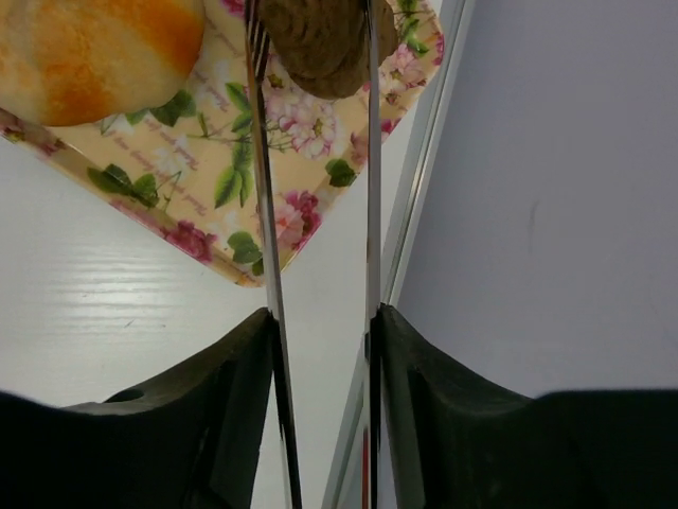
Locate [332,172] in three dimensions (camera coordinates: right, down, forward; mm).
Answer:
(-6, -55, 272)

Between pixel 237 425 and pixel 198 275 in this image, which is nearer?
pixel 237 425

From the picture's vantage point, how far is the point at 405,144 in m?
0.310

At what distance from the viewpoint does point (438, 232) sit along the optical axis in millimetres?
358

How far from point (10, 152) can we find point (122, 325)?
0.333 feet

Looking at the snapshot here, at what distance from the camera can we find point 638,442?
0.102 ft

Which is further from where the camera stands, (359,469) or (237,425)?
(359,469)

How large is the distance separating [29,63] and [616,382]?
12.99 inches

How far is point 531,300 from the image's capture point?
0.962 ft

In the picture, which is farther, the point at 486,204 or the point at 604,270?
the point at 486,204

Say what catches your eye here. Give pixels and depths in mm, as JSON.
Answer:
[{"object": "brown roll", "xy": [323, 44], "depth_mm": 180}, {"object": "tray", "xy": [202, 180], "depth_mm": 229}, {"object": "golden roll", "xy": [96, 44], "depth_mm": 149}]

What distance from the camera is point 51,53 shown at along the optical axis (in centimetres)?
14.6

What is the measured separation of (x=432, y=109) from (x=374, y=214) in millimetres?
94

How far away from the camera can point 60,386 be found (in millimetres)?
226

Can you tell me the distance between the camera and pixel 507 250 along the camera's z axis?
308 millimetres

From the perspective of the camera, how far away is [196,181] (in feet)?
0.747

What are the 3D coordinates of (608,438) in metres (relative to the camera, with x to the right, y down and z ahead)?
(0.020, 0.014, 0.031)

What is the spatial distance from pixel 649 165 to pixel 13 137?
0.321 meters
